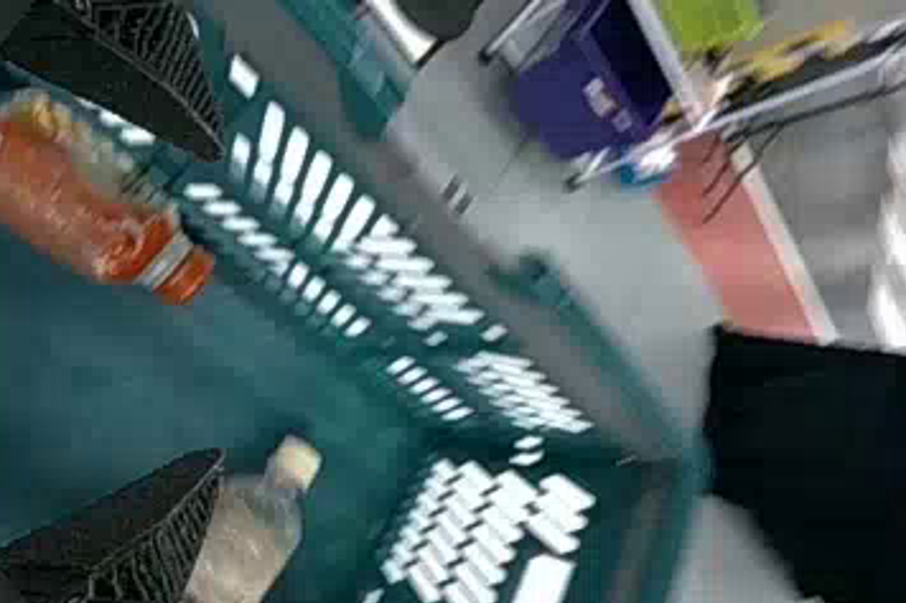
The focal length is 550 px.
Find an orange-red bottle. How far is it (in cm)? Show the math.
Position in the image: (87, 217)
Edges: (53, 256), (128, 156)
Size in pixels = √((128 - 53)² + (256 - 156)²) = 125 px
Real size ≈ 6.8 cm
Depth = focal length × real size / size in pixels = 550 × 6.8 / 125 = 29.9 cm
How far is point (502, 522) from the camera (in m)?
0.374
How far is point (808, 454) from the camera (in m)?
2.012
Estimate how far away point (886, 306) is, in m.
3.825
